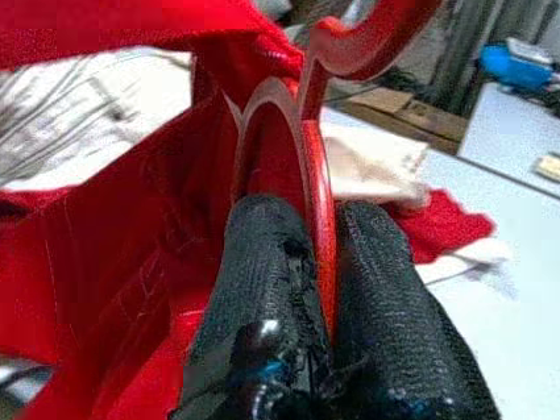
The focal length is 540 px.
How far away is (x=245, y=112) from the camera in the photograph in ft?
0.461

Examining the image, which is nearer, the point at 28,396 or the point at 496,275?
the point at 28,396

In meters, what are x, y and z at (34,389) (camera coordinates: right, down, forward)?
(-0.142, 0.103, 0.312)

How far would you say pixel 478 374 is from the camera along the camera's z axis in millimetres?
65

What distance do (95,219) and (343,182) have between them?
28.1 centimetres

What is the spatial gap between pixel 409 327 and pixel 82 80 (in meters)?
0.428

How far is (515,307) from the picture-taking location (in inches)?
21.19

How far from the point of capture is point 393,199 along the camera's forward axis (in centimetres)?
53.8

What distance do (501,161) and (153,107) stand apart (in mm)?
686

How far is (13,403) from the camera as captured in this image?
12.40 inches

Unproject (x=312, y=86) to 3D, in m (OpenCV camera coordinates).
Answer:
(0.006, -0.021, 0.090)

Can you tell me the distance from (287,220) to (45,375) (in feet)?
0.958

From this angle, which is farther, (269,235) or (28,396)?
(28,396)

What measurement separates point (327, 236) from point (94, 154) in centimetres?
38.3

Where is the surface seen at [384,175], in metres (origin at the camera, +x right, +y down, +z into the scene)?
(0.103, -0.034, 0.532)

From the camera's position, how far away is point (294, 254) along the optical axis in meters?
0.072

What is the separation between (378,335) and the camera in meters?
0.064

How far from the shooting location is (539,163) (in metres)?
0.915

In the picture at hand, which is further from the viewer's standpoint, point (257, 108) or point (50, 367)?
point (50, 367)

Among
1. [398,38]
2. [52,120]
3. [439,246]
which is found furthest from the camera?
[439,246]

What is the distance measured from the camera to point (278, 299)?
0.209ft

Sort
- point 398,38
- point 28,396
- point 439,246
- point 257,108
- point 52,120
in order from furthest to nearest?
1. point 439,246
2. point 52,120
3. point 28,396
4. point 257,108
5. point 398,38
